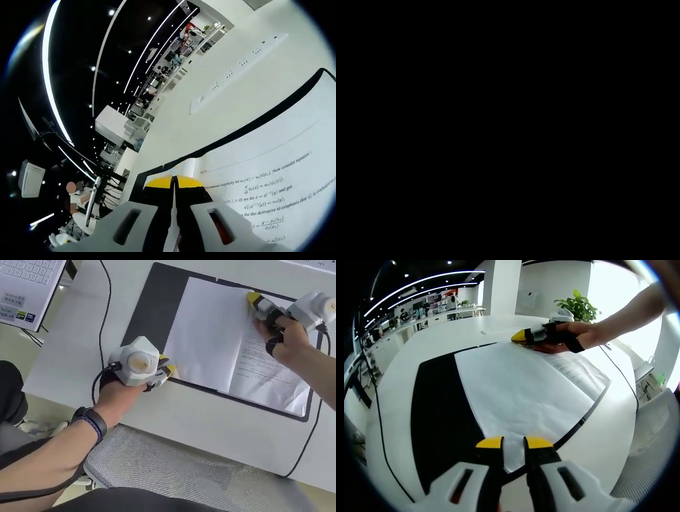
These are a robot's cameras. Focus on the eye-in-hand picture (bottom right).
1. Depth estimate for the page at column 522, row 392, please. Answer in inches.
Around 7.1 in.
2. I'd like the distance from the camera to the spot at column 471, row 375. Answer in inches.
Around 8.0 in.
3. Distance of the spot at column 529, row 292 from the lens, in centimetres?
Around 235.7 cm.
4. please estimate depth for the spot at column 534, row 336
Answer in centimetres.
Around 26.4 cm.
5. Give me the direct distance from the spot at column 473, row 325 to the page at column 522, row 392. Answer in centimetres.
Around 53.4 cm.
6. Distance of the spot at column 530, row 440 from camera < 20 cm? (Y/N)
Y.
